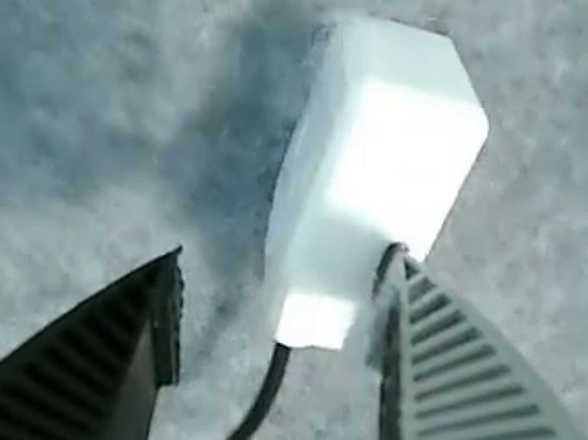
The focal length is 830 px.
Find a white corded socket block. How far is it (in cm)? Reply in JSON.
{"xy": [392, 129], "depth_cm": 12.7}
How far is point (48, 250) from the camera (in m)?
0.16
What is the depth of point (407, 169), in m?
0.13
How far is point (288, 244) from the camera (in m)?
0.14
